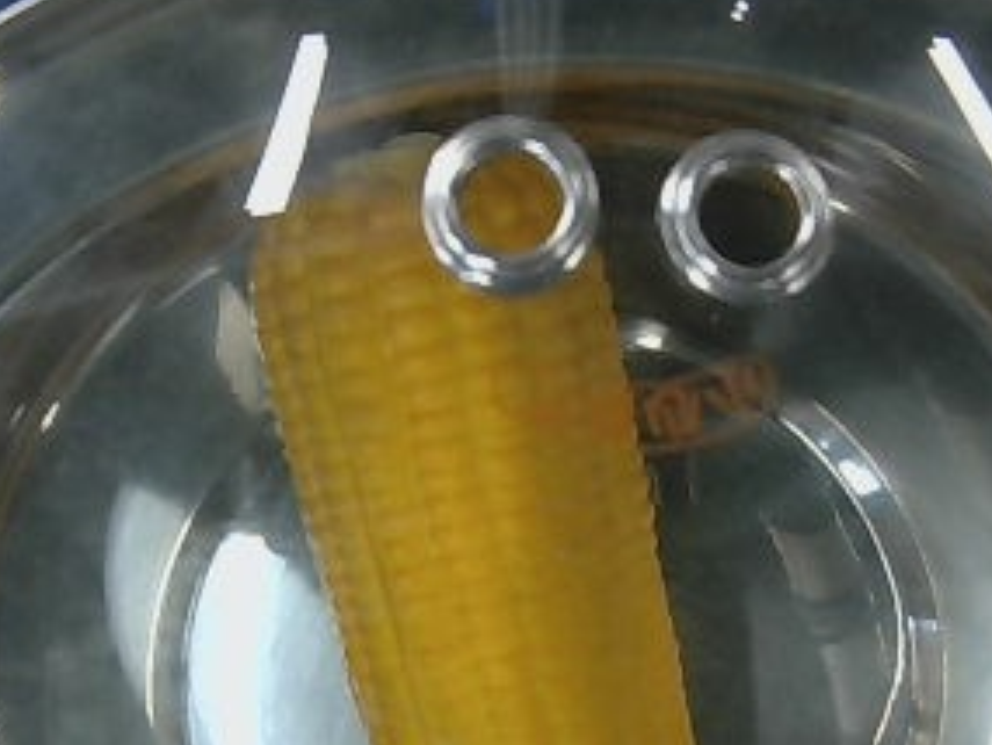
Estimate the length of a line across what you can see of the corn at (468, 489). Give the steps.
Actual size ≈ 4.8 cm
Edge pixels: (306, 527), (642, 449)
Apparent size = √((642 - 306)² + (527 - 449)²) = 345 px
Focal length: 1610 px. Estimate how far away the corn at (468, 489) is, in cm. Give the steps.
Depth = focal length · actual size / apparent size = 1610 · 4.8 / 345 = 22.4 cm
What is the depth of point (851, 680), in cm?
28.1
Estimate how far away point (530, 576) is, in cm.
21.5
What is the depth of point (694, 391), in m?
0.260
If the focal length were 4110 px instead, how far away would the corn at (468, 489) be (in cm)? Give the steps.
Depth = focal length · actual size / apparent size = 4110 · 4.8 / 345 = 57.2 cm
